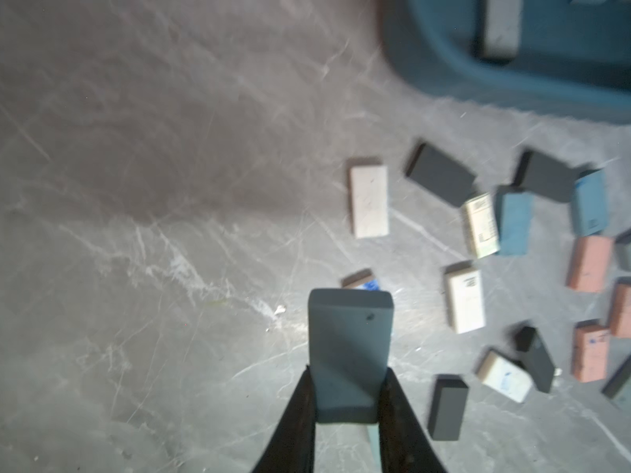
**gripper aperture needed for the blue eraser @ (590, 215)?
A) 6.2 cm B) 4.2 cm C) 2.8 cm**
C

